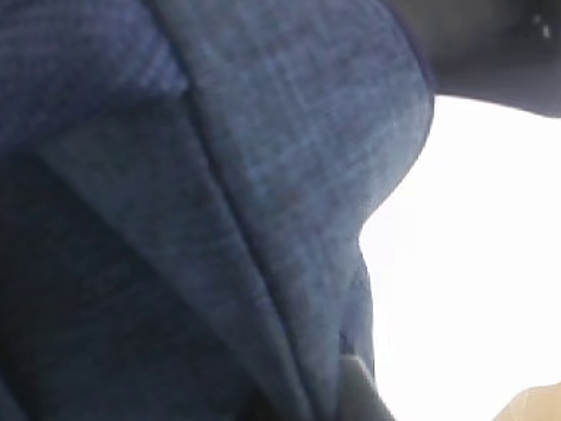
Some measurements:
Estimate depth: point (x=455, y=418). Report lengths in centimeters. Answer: 47 centimetres
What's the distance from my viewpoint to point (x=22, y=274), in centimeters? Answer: 11 centimetres
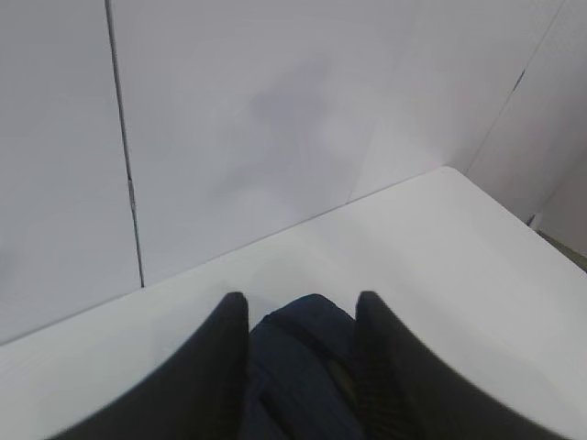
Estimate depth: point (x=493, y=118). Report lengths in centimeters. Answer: 92 centimetres
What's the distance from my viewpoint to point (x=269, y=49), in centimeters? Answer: 46 centimetres
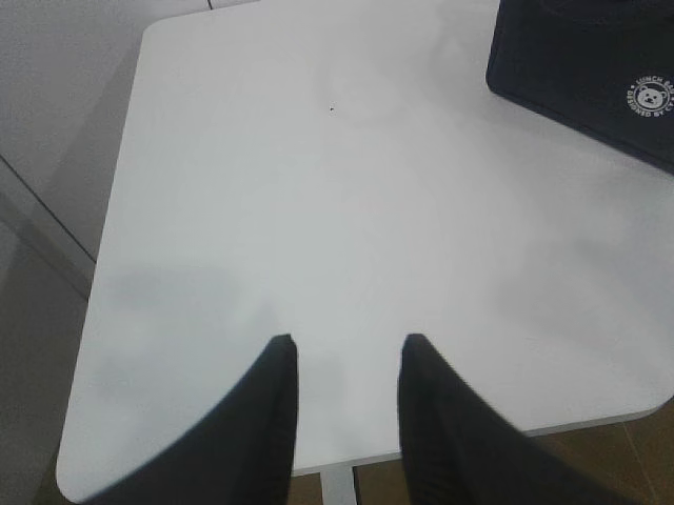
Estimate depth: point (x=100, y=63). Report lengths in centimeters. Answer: 59 centimetres
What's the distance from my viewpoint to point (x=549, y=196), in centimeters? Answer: 40 centimetres
